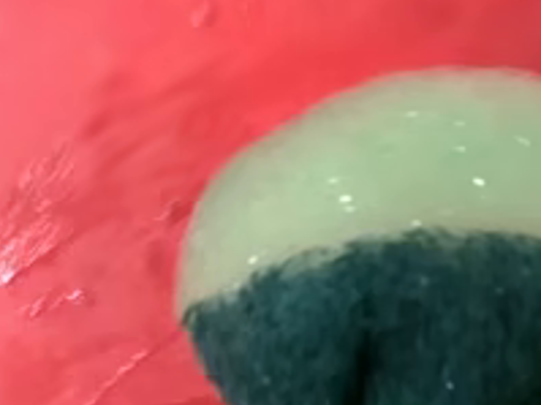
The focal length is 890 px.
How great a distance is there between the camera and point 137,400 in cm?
15.2

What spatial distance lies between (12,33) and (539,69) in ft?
0.30

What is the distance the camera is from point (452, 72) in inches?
6.08

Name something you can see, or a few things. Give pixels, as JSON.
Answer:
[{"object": "sponge", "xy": [463, 294]}]

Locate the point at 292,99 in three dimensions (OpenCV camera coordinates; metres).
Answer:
(0.004, -0.018, 0.154)

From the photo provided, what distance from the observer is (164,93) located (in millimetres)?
156

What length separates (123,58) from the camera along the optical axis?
156mm

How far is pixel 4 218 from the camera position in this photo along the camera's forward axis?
15.5 centimetres

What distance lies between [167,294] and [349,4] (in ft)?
0.19

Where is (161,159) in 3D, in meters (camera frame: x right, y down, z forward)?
(-0.018, -0.008, 0.155)

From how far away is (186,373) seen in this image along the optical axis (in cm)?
15.3

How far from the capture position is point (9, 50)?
0.16 m

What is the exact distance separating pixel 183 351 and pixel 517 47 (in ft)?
0.26

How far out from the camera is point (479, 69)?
15.4 cm
